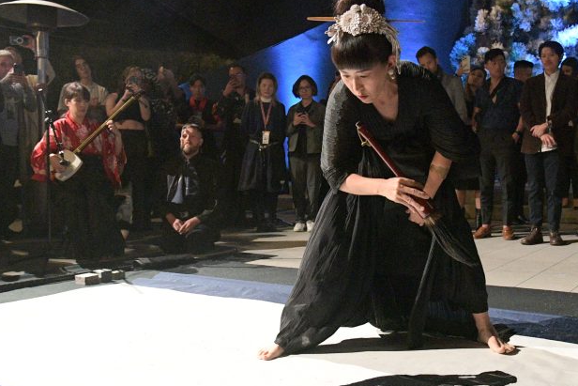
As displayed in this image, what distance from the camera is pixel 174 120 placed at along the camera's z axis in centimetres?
560

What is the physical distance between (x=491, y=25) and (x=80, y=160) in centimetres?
695

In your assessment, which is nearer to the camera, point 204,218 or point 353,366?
point 353,366

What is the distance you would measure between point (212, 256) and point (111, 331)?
1.80 metres

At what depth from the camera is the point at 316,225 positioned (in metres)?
2.21

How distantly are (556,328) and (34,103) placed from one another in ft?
13.2

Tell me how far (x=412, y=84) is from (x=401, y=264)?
0.62m

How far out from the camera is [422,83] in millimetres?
2105

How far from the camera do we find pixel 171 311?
2.76 meters

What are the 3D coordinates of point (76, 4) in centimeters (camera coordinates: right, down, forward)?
(-152, -137, 483)

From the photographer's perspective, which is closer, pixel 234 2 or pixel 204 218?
pixel 204 218

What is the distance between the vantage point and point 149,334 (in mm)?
2411

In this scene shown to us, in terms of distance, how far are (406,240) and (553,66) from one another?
9.54 ft

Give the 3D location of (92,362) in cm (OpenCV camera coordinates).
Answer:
(-61, 53, 210)

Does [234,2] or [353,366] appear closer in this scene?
[353,366]

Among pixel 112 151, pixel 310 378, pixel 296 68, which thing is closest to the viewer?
pixel 310 378

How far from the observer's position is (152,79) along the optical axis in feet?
17.5

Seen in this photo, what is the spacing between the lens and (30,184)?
5089 millimetres

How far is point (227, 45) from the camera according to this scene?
6.44 meters

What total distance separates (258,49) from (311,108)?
1693mm

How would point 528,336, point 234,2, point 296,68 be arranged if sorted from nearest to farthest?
point 528,336
point 234,2
point 296,68

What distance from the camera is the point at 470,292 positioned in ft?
6.83

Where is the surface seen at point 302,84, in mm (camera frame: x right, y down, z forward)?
(128, -965, 5763)
